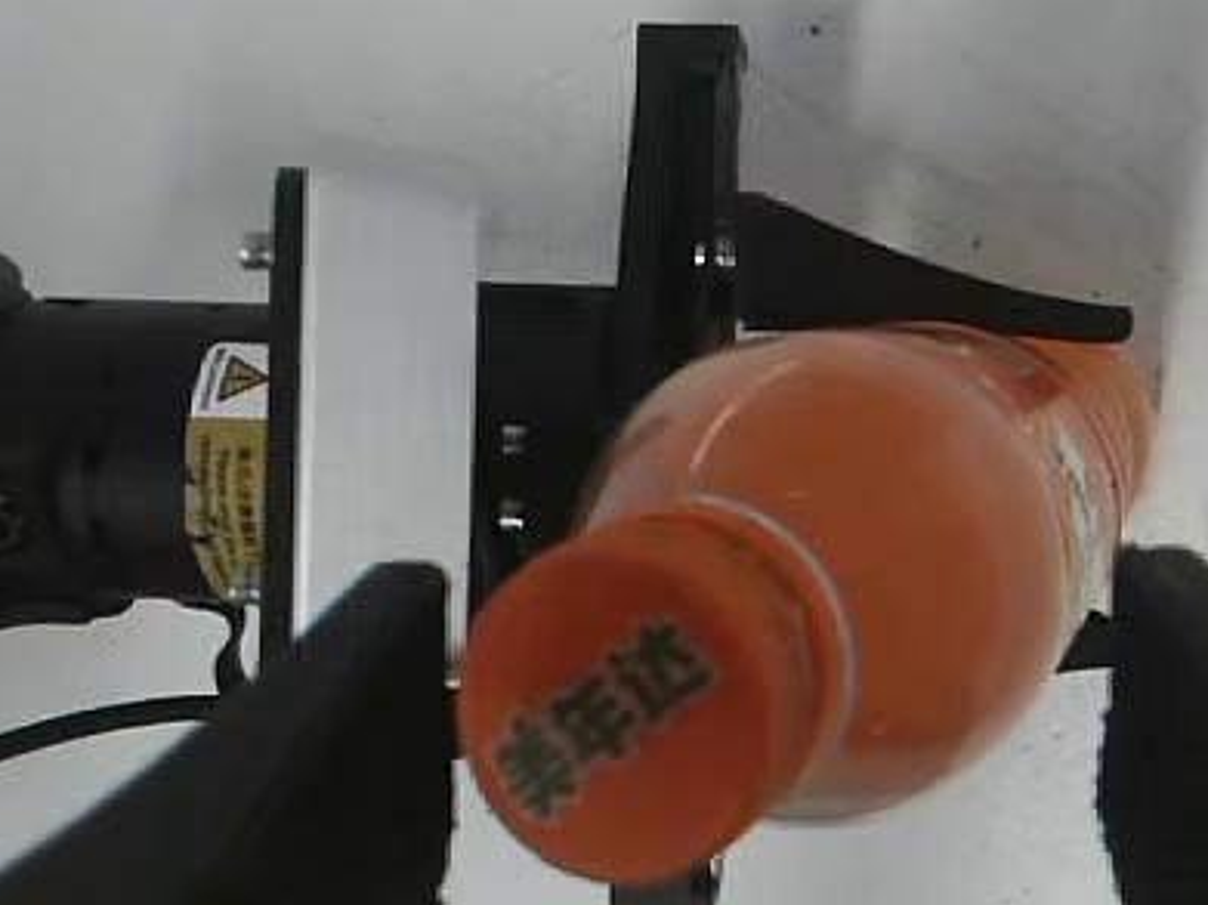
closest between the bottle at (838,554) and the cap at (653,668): The cap.
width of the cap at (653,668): 3 cm.
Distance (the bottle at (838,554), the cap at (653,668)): 3 cm.
